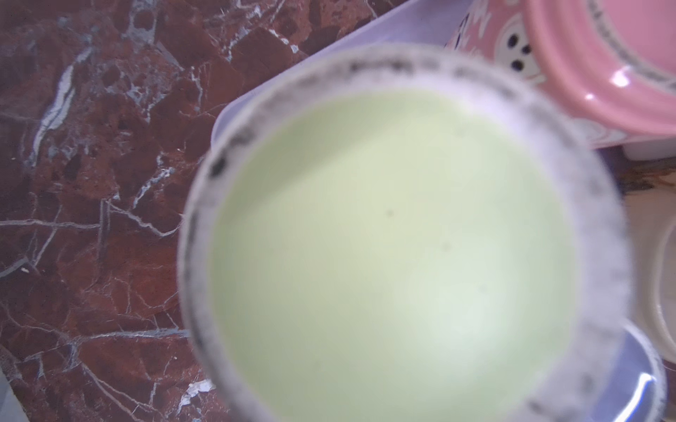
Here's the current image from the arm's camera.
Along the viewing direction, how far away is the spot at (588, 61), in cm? 6 centimetres from the camera.
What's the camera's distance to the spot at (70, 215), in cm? The camera is 23 centimetres from the spot at (70, 215).
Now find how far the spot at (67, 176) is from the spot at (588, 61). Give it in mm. Just about 363 millimetres.
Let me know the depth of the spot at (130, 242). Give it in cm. Its depth is about 23 centimetres.
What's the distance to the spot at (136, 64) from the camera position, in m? That's 0.20 metres.
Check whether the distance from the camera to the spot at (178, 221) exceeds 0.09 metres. yes
